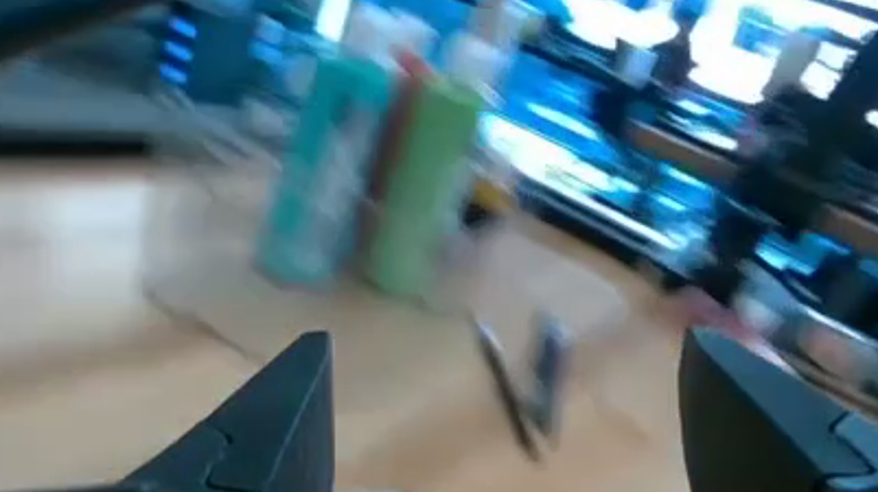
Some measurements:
Which side border of the image, left or right, has less space between it and the blue bottle @ (307,228)?
Left.

To keep a napkin apart from the blue bottle @ (307,228), which side of the photo, right or left, should it be placed on?
Right.

